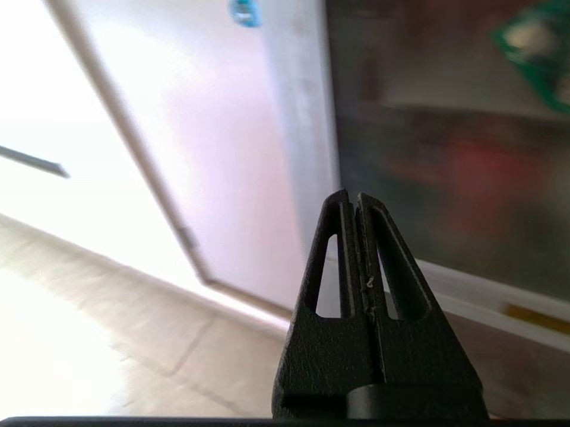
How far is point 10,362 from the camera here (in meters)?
1.678

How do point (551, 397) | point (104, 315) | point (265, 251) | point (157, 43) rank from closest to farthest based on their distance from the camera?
1. point (551, 397)
2. point (157, 43)
3. point (265, 251)
4. point (104, 315)

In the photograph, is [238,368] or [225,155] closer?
[225,155]

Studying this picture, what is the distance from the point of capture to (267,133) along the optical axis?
80.8 centimetres

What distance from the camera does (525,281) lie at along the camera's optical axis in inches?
16.78

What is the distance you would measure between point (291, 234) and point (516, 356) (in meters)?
0.613

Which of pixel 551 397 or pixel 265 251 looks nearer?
pixel 551 397

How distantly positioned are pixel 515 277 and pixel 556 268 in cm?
4.8

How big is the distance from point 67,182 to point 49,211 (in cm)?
49.2

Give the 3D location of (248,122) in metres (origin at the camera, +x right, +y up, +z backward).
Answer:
(-0.073, 0.189, -0.812)

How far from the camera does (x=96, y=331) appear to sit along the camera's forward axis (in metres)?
1.694

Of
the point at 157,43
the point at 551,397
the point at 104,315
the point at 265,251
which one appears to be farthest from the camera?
the point at 104,315

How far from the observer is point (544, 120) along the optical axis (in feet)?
0.945

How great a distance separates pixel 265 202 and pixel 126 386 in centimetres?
100.9

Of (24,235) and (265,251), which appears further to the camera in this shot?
(24,235)

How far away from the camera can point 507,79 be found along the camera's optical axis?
0.924 ft

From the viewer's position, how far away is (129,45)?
0.832m

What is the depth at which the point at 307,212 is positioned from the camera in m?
0.537

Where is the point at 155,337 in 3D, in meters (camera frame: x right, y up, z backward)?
(-0.521, -0.502, -1.619)

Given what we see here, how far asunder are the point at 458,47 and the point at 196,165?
32.43 inches

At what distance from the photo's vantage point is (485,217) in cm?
39.2

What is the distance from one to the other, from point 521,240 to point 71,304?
1905mm

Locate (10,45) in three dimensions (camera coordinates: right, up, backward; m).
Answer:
(-0.669, 0.414, -1.012)
